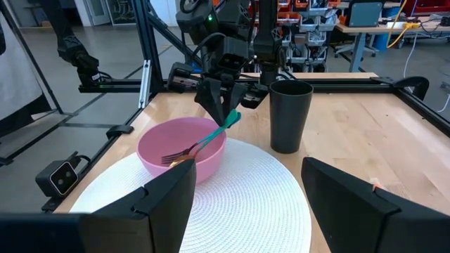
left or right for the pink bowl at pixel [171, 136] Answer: Left.
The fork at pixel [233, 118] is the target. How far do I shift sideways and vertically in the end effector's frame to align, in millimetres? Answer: 3 millimetres right and 63 millimetres down.
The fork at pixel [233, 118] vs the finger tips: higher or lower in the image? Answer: Higher.
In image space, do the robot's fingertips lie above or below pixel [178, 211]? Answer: Above.
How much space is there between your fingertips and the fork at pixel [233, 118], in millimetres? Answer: 270 millimetres.
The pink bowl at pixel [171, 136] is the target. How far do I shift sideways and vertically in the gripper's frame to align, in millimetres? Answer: 114 millimetres left and 113 millimetres down.
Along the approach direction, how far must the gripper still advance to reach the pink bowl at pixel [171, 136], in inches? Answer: 11.9 inches.
